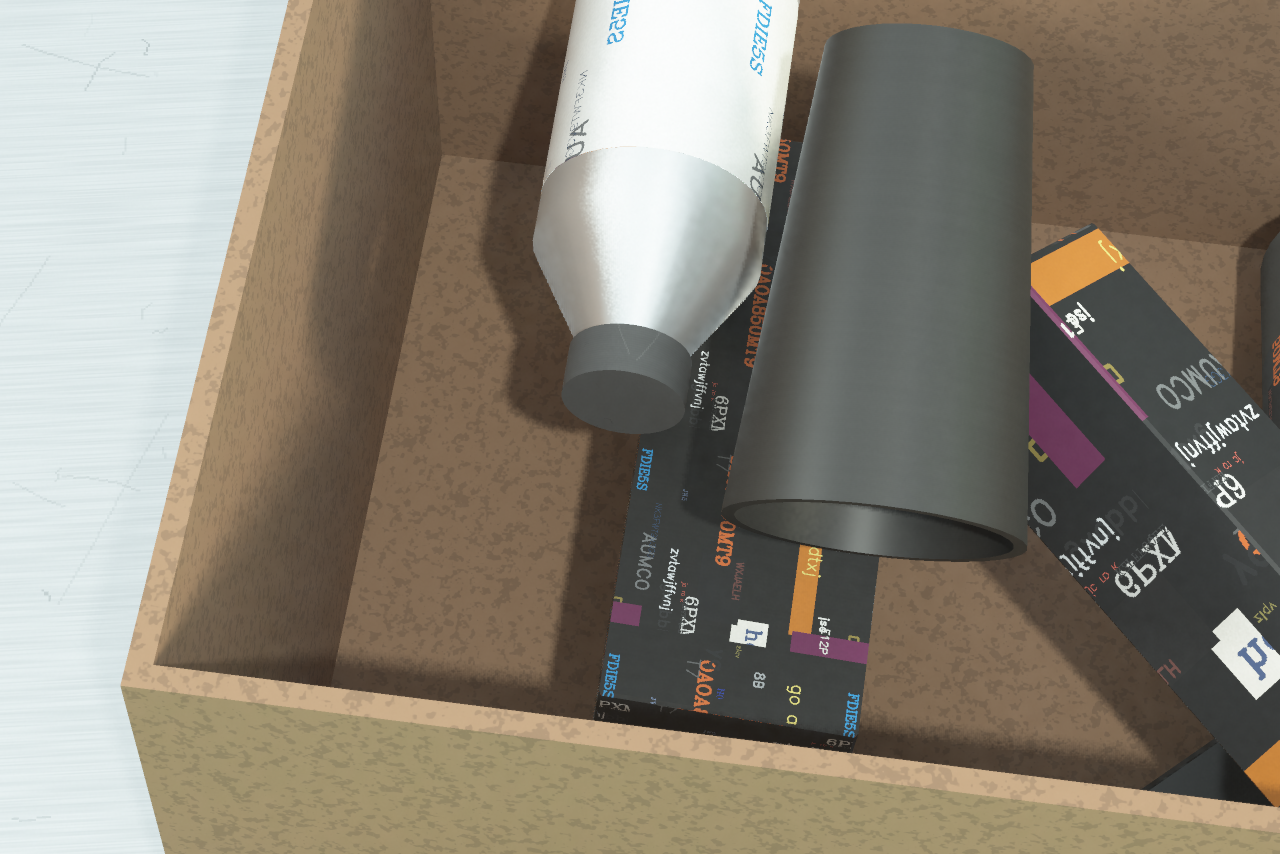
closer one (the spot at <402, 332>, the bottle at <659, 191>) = The bottle at <659, 191>.
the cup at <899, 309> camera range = 75.5 cm.
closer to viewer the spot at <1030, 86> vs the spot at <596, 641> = The spot at <1030, 86>.
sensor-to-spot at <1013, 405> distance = 76.4 cm.
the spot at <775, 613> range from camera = 83.7 cm.
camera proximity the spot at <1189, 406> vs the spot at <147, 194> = The spot at <1189, 406>.
